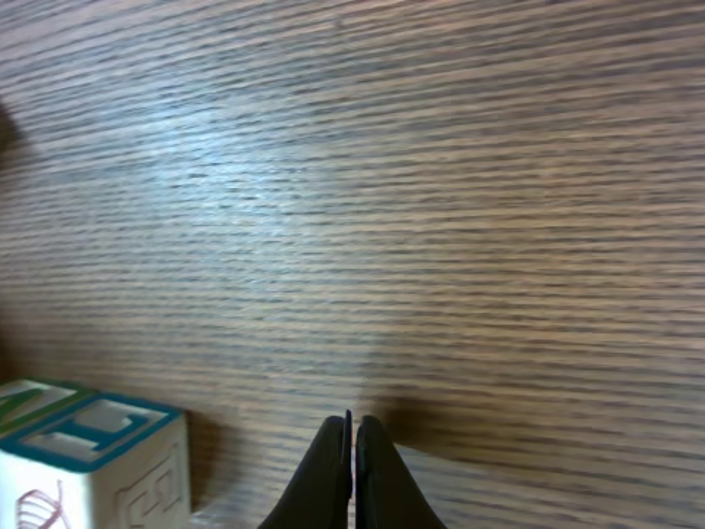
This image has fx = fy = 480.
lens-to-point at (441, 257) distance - 9.3 centimetres.
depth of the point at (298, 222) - 10.3 centimetres.
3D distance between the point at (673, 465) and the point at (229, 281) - 9.5 centimetres.
